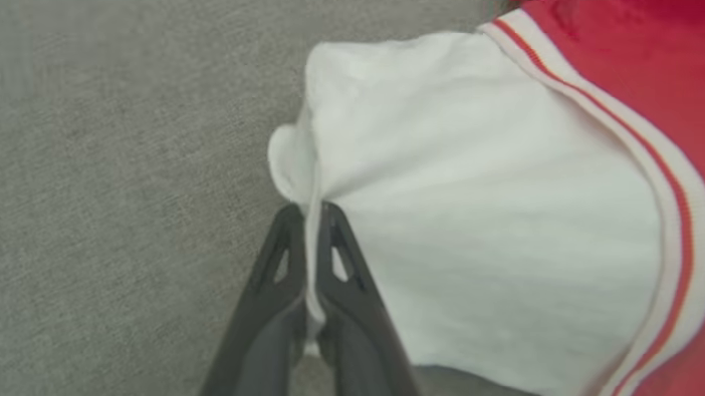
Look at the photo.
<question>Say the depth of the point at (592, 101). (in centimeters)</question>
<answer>15.4 centimeters</answer>
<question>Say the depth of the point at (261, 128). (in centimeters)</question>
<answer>18.1 centimeters</answer>
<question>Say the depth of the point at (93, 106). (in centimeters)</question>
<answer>17.8 centimeters</answer>
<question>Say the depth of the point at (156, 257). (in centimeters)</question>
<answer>16.1 centimeters</answer>
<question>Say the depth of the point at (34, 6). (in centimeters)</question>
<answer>19.6 centimeters</answer>
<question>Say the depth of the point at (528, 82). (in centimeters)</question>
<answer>15.5 centimeters</answer>
